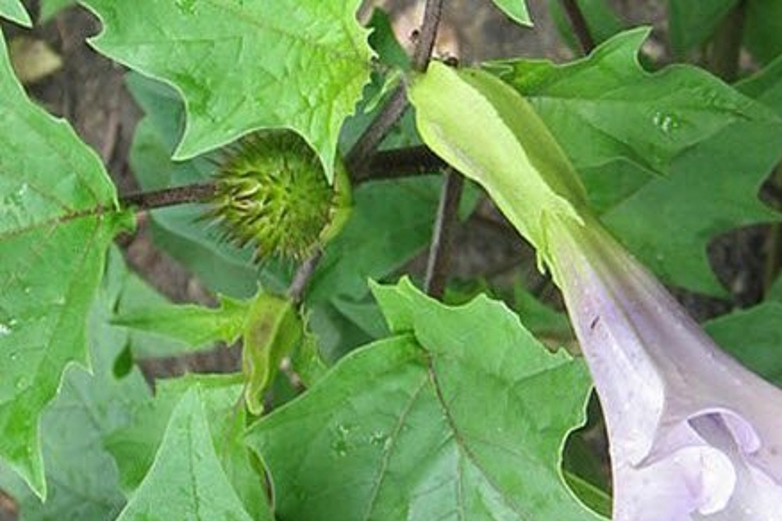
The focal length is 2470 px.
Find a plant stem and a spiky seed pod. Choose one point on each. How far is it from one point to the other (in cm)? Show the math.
Plant stem: at (443, 234), depth ≈ 39.0 cm
Spiky seed pod: at (279, 197), depth ≈ 37.2 cm
Offset across the image ≈ 2.4 cm
Depth offset = 39.0 − 37.2 = 1.8 cm
Distance = √(offset across the image² + depth offset²) = √(2.4² + 1.8²) = 3.0 cm
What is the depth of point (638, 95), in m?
0.373
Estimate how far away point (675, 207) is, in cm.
44.5
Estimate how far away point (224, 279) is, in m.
0.500
